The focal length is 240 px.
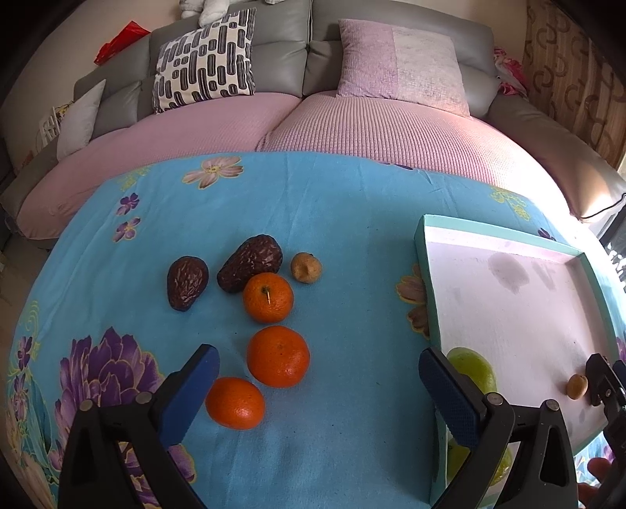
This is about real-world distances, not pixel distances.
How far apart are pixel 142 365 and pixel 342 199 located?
245 millimetres

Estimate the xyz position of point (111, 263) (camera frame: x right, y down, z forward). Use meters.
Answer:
(-0.230, -0.015, 0.195)

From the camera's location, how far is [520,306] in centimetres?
16.9

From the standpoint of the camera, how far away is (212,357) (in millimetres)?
100

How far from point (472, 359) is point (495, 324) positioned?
0.070 metres

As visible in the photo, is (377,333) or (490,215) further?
(490,215)

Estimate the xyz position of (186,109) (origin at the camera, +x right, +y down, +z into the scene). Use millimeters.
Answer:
(-397, -503, 516)

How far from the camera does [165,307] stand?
17.3cm

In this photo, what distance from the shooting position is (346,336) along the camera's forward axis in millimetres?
164

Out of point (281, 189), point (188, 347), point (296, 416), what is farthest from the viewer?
point (281, 189)

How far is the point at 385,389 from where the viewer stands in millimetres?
141

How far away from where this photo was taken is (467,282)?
0.610 feet

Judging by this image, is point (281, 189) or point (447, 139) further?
point (447, 139)

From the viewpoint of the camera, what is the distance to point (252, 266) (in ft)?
0.567

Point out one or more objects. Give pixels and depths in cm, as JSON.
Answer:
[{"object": "pink cover", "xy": [313, 125], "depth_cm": 38.3}, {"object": "small brown fruit", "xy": [306, 267], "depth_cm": 17.9}]

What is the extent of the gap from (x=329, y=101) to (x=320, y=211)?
45.5 cm

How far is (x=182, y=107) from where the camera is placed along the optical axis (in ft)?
1.779

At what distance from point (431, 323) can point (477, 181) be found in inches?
10.93
